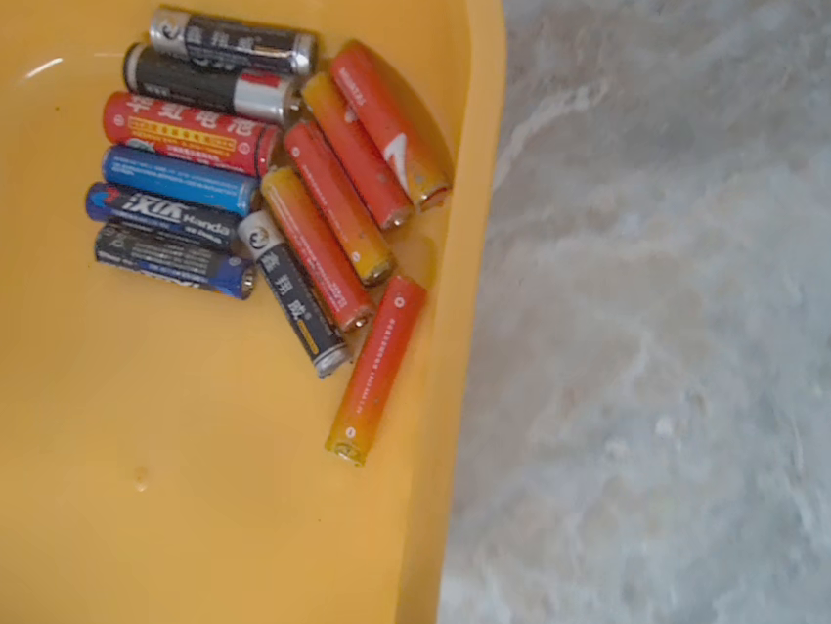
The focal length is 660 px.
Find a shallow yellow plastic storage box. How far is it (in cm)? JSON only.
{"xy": [49, 557], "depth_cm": 17.5}
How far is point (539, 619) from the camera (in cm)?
21.8
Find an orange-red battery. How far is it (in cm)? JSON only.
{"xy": [381, 357], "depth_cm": 16.6}
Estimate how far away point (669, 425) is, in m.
0.209
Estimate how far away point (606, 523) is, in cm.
21.3
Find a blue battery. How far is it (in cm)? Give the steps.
Location: (172, 178)
Edges: (105, 160), (255, 199)
Size in pixels = sqrt((255 - 105)**2 + (199 - 160)**2) = 155 px
Physical size ~ 4.4 cm
Distance = focal length * physical size / size in pixels = 660 * 4.4 / 155 = 18.7 cm
